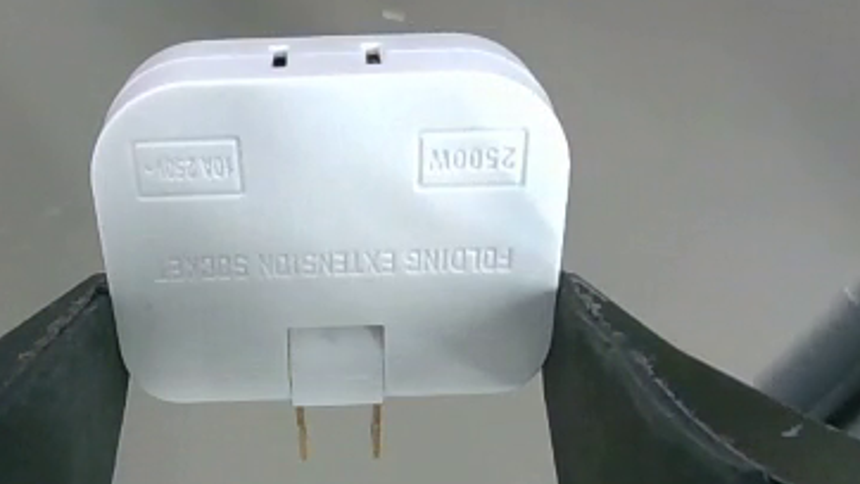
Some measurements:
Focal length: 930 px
Tell me how far into the scene the white two-prong adapter sits, measured from the camera. [inches]
Answer: 5.0 inches.
In the real world, how wide is the white two-prong adapter in inches?
Answer: 2.5 inches.
